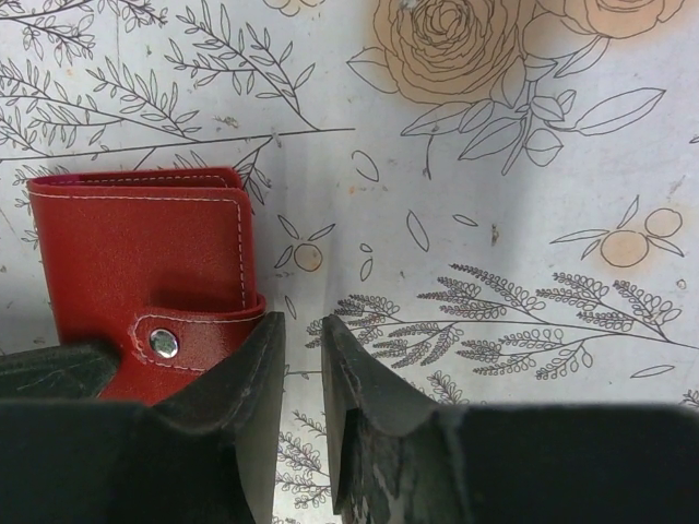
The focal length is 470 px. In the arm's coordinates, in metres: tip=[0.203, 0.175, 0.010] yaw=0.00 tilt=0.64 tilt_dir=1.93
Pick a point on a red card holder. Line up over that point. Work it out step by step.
Red card holder: pixel (144, 231)
Going straight down, the gripper lands at: (308, 316)
Error right in the picture: about -0.046 m
Error up in the picture: about 0.030 m
Picture right, in the arm's axes = (cos(yaw), sin(yaw)) = (cos(0.00), sin(0.00)) = (1.000, 0.000)
Picture up, in the arm's axes = (-sin(yaw), cos(yaw)) = (0.000, 1.000)
Move = error right * picture right + error up * picture up = -0.046 * (1.000, 0.000) + 0.030 * (0.000, 1.000) = (-0.046, 0.030) m
Goal = tip + move = (0.203, 0.175) + (-0.046, 0.030) = (0.157, 0.205) m
Distance to move = sqrt((-0.046)^2 + 0.030^2) = 0.055 m
Lined up to begin with (within 0.02 m)? 0.055 >= 0.02, so no
